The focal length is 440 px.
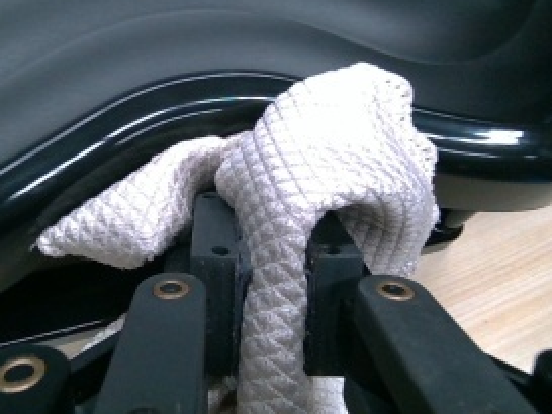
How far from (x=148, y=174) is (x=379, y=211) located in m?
0.048

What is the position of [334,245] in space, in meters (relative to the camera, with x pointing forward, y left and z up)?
(0.082, -0.010, -0.007)

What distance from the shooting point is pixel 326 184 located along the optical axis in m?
0.084

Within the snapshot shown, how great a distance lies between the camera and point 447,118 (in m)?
0.106

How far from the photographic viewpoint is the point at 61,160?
99 mm

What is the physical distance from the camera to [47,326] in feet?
0.537

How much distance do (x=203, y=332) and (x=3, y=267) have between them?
2.86 inches

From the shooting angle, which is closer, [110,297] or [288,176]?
[288,176]

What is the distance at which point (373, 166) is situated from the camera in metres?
0.088

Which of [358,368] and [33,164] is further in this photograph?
[33,164]

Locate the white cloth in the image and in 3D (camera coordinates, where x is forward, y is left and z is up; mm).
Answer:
(314, 170), at (85, -7, 7)

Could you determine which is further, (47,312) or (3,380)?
(47,312)

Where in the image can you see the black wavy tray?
(94,49)

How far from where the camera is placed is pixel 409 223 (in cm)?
9.5

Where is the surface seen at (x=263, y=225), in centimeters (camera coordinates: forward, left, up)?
(8.5, 0.3, -0.3)

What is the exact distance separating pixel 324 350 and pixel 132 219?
0.045 m

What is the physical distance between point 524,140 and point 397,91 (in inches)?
2.08

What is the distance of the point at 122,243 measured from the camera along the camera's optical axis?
0.087 meters

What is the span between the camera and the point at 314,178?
0.084m
